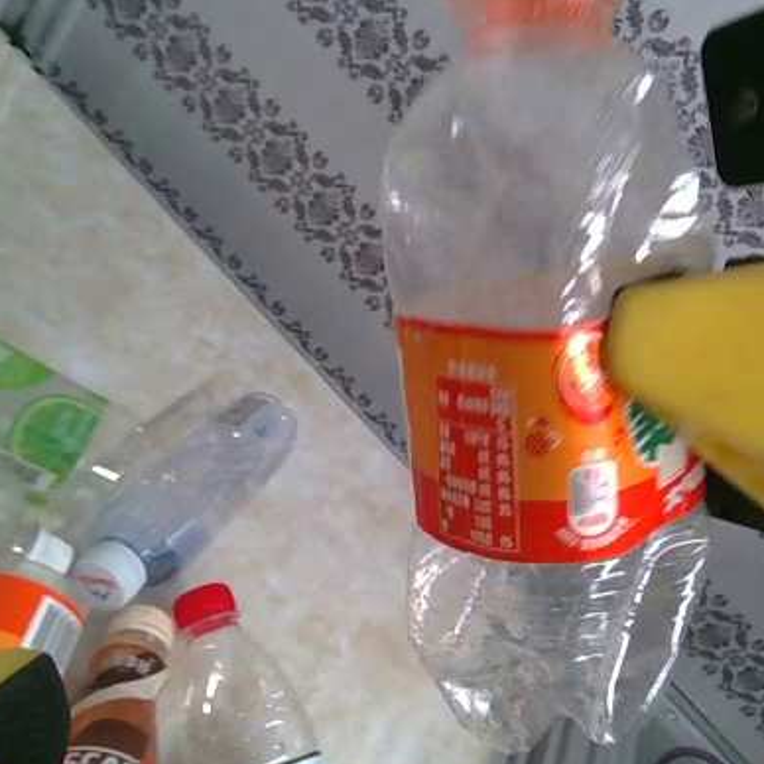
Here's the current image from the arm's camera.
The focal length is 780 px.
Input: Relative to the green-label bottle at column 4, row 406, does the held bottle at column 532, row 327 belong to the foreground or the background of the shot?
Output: the foreground
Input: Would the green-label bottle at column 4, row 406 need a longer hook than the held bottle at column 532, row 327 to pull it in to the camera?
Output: yes
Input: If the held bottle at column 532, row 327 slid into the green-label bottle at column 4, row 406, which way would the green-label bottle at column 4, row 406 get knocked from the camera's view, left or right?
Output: left
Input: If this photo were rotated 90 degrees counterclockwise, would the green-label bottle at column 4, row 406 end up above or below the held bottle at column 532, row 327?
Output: below
